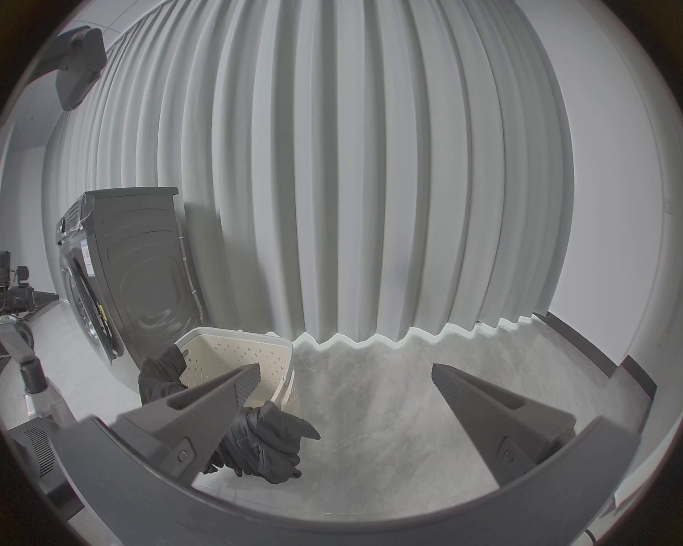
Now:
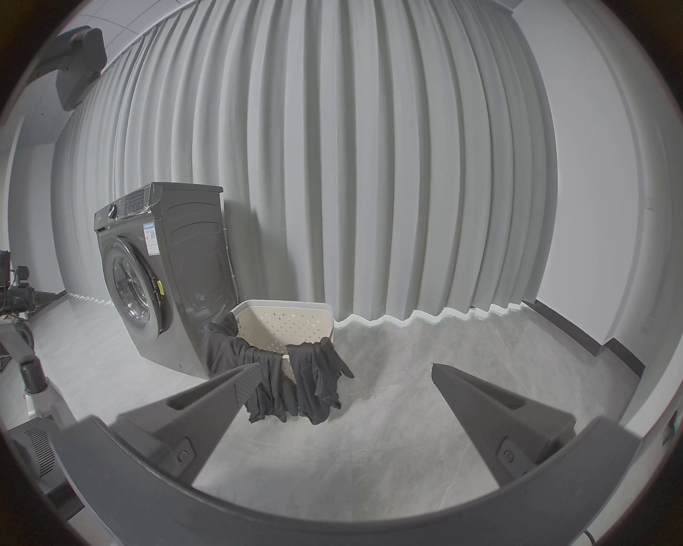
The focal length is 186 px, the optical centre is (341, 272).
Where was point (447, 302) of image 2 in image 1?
[449, 318]
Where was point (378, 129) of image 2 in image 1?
[363, 109]
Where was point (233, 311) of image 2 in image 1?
[178, 342]
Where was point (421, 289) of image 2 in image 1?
[419, 304]
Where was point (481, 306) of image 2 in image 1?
[488, 322]
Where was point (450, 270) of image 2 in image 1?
[454, 282]
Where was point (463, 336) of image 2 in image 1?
[468, 360]
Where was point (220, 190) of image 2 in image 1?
[174, 192]
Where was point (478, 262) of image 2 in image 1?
[487, 272]
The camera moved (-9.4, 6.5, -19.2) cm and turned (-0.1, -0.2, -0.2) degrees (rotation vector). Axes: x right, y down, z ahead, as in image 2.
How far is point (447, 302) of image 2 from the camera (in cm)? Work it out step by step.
Match in image 1: (449, 318)
Lens distortion: too large to triangulate
Depth ≈ 117.7 cm
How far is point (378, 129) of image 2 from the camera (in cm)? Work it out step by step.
Match in image 1: (363, 109)
Lens distortion: too large to triangulate
Depth ≈ 77.9 cm
